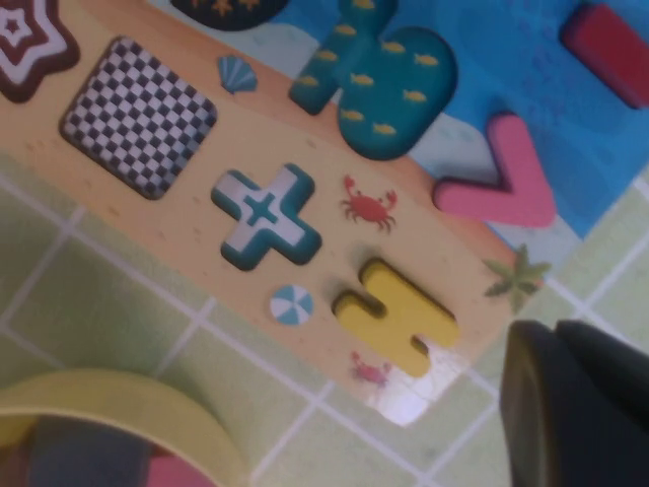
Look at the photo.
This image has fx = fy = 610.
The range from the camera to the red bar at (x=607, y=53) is 6.9 in.
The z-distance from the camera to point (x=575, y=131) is 7.3 in.
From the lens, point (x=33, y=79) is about 6.9 in away.
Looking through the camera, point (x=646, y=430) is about 3.0 in away.
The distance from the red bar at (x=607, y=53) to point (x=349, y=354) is 4.7 in.
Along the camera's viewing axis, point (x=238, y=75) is 7.0 in out.
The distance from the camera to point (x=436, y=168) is 7.3 in.
